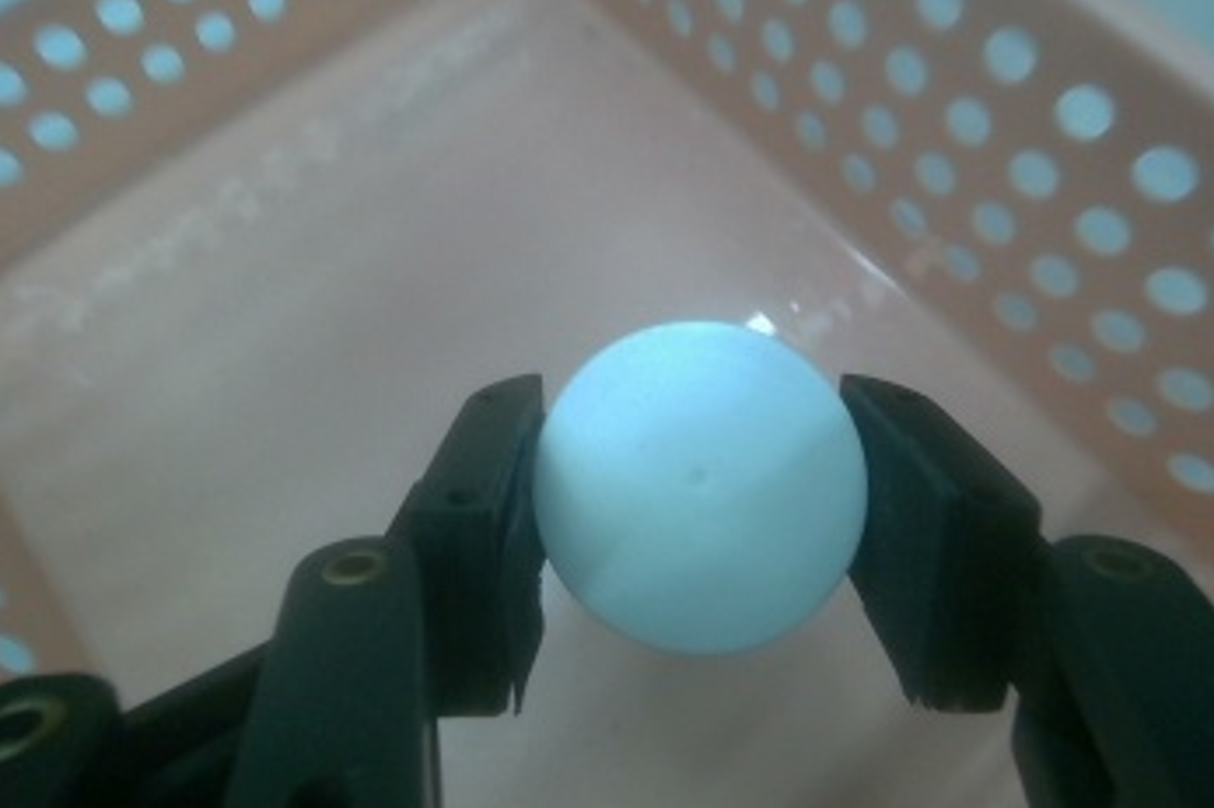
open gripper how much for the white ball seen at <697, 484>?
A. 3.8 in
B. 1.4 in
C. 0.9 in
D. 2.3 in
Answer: B
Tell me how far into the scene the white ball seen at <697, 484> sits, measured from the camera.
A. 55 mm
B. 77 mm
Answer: B
